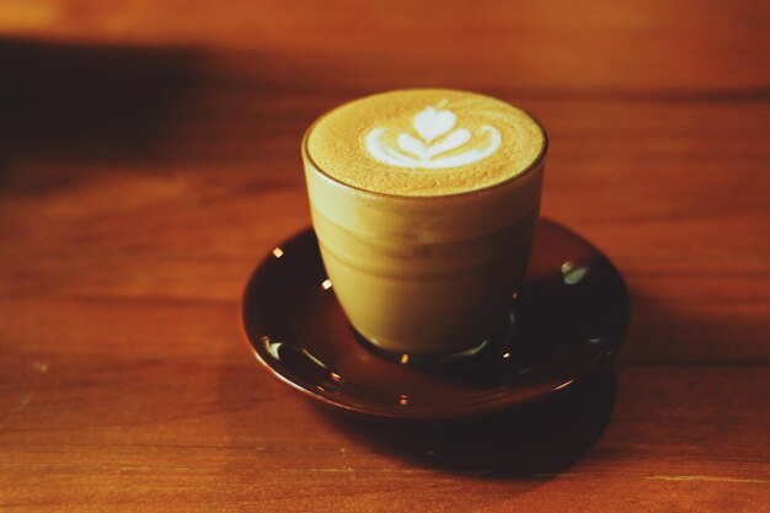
How far back from the lens is the coffee drink? (in cm) Format: JSON
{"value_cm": 39.6}

real length of the glass rim near <422, 198>? (in cm) Format: JSON
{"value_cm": 7.9}

Give the true size of the dark saucer near <460, 389> along its longest axis. (in cm) Format: JSON
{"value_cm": 13.9}

The coffee drink — how wide is it in reality? (in cm) Format: JSON
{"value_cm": 7.8}

The dark saucer near <460, 389> from the glass rim near <422, 198>, distance? (in cm) Format: JSON
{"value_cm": 7.5}

